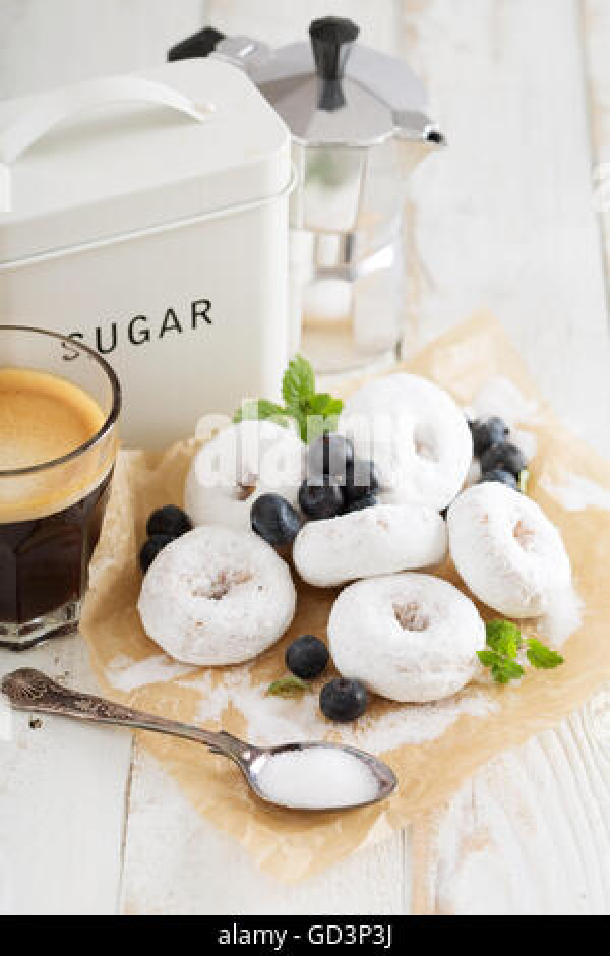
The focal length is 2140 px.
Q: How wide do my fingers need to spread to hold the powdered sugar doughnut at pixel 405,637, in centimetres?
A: It's about 5.3 cm across.
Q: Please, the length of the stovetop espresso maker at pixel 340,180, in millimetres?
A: Somewhere around 141 mm.
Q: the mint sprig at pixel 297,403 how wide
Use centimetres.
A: 3.7 cm wide.
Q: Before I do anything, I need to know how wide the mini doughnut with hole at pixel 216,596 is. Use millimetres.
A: I'd put it at 55 mm.
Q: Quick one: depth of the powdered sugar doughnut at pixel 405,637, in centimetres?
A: Looks like 73.7 cm.
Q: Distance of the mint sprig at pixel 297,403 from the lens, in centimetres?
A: 81.7 cm from the camera.
